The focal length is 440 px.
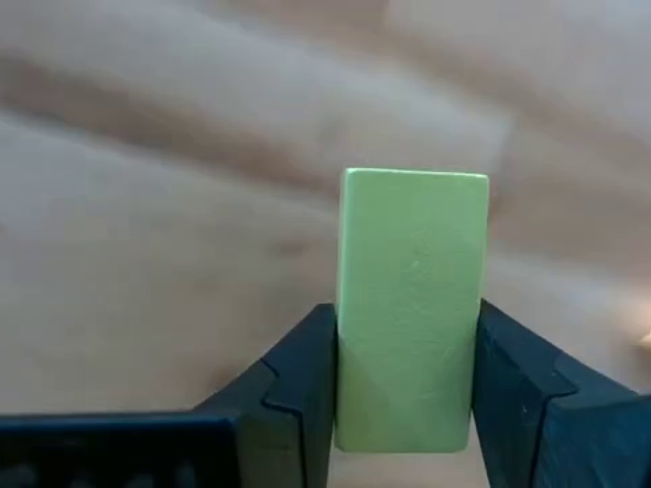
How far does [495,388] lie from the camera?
3.01 inches

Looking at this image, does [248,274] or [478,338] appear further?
[248,274]

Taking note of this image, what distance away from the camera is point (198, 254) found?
135mm

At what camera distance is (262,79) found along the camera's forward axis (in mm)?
132

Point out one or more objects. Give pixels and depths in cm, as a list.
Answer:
- light green brick (412, 305): 8.8 cm

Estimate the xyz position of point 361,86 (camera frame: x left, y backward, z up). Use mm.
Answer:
(-11, -138, 50)

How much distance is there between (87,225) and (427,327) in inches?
3.92

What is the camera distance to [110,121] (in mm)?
127

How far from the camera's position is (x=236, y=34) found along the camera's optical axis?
13.0cm

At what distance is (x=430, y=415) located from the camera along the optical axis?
0.09m

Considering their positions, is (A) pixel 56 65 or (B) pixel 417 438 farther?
(A) pixel 56 65

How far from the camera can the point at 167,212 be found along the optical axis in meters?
0.13

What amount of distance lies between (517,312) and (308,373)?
4.44 inches

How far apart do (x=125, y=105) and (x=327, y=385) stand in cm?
9.6

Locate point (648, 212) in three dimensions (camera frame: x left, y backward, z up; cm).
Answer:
(-12.7, -16.3, 1.3)

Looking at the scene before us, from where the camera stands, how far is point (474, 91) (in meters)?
0.14

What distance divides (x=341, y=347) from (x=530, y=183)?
0.339ft

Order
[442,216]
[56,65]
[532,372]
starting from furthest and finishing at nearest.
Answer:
[56,65] > [442,216] > [532,372]
